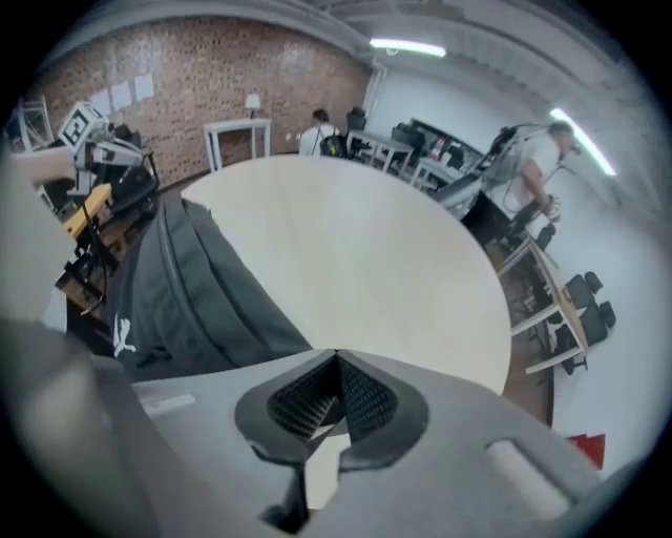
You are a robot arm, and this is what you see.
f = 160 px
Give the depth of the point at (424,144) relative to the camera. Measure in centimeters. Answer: Approx. 311.6 cm
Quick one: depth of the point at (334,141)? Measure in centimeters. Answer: Approx. 118.4 cm
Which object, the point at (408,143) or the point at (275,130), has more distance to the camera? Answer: The point at (408,143)
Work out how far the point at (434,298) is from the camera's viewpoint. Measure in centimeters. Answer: Approx. 27.9 cm
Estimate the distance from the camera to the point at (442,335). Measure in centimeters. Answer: Approx. 23.4 cm
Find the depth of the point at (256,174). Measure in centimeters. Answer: Approx. 44.3 cm
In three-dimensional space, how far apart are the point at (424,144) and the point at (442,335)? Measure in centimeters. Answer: Approx. 484.5 cm
